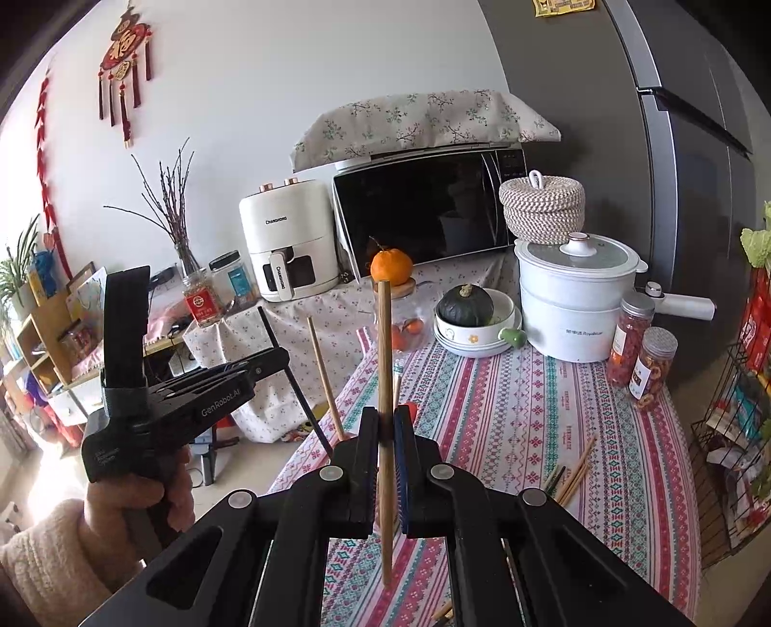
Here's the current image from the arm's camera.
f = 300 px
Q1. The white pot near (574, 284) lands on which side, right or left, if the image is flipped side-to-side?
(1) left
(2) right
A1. 1

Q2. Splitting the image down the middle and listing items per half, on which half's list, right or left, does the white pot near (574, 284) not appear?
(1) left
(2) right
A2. 1

